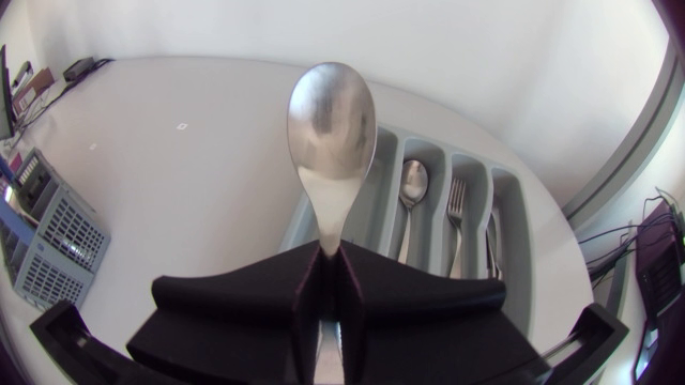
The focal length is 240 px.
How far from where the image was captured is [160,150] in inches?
12.63

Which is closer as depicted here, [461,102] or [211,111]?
[211,111]

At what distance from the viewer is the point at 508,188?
29.1 cm

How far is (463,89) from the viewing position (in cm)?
45.5

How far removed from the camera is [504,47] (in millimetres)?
347

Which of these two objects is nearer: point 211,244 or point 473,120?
point 211,244

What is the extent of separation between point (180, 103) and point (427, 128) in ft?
1.584

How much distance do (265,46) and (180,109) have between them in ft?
0.828

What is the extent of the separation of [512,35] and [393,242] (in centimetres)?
46.4

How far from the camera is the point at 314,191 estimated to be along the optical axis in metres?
0.100

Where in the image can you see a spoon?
(333, 118)

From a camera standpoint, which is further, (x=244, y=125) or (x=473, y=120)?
(x=473, y=120)

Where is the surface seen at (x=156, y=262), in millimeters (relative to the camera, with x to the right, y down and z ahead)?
(-204, 96, 217)

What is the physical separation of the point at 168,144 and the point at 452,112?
55.2 centimetres

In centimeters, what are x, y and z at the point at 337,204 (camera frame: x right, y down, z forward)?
(0.2, 1.0, 9.6)

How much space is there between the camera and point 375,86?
49.0cm

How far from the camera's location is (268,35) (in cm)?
47.8

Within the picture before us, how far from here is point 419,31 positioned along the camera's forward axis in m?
0.394
